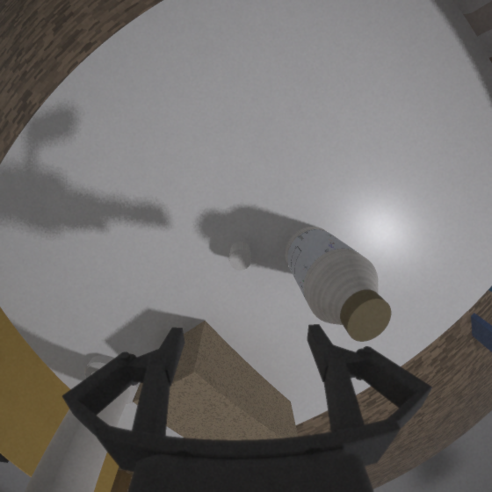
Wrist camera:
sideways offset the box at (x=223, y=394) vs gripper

left: 2 centimeters

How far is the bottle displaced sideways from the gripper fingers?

right: 6 centimeters

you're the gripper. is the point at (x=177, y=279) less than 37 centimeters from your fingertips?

yes

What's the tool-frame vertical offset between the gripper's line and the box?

down: 12 centimeters

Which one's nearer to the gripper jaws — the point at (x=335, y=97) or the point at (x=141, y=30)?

the point at (x=335, y=97)

